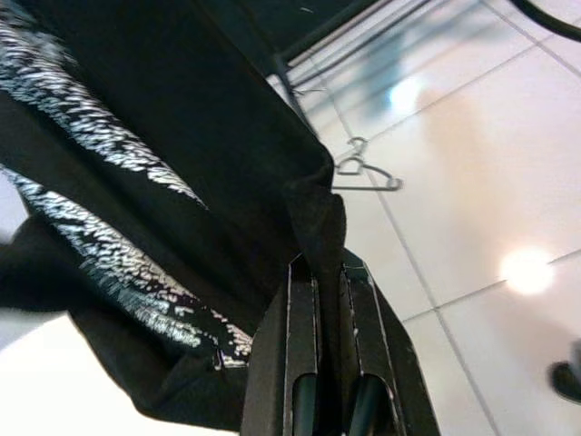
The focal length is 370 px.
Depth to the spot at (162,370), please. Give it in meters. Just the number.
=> 0.16
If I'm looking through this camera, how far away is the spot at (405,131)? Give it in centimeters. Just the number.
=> 99
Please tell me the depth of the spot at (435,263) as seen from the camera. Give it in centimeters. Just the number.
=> 81
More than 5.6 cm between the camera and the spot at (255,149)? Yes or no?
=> Yes.
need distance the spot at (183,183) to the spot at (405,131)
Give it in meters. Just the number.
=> 0.95
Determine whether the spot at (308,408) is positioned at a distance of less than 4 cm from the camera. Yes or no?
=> No.
